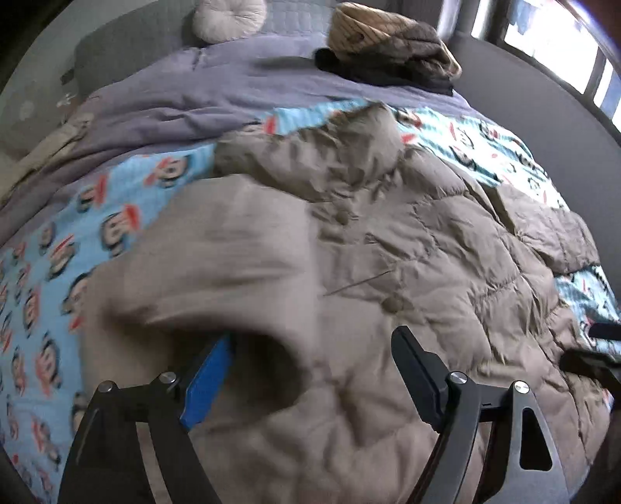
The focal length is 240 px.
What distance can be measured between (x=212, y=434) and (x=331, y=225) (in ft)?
0.783

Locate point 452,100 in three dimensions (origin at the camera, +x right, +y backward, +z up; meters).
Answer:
(0.449, -0.537, 0.529)

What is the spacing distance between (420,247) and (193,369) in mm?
246

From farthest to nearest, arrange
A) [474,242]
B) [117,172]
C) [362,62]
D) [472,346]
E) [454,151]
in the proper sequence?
1. [362,62]
2. [454,151]
3. [117,172]
4. [474,242]
5. [472,346]

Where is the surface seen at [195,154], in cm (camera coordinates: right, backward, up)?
(-19.7, -33.7, 18.7)

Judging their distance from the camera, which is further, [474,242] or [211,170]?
[211,170]

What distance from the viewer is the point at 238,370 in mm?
183

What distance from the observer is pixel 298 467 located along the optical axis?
0.139 metres

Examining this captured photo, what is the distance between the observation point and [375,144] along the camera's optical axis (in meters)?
0.273

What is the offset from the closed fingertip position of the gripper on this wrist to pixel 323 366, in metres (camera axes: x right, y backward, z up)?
(0.009, -0.055, -0.048)

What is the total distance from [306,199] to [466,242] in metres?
0.202

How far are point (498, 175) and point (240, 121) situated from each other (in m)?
0.539

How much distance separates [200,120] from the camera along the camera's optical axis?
372 millimetres

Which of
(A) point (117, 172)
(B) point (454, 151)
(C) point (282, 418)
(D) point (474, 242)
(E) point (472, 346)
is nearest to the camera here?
(C) point (282, 418)

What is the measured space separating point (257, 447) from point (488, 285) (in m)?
0.284

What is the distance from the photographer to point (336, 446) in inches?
5.70

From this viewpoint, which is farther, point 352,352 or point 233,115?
point 233,115

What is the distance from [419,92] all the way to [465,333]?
70.1 cm

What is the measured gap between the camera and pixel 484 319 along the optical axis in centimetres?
20.1

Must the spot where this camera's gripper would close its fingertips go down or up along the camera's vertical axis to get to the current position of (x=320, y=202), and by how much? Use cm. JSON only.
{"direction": "up", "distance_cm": 10.7}

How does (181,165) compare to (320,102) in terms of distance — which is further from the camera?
(320,102)

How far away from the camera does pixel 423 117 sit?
41.5cm

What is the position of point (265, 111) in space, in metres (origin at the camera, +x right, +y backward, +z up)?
(-0.093, -0.398, 0.304)

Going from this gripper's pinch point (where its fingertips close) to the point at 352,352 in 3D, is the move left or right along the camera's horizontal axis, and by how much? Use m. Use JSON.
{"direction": "right", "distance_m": 0.033}

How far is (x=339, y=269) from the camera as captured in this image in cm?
23.2

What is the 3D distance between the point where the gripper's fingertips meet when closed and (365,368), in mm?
84

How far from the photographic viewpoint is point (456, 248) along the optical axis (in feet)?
0.811
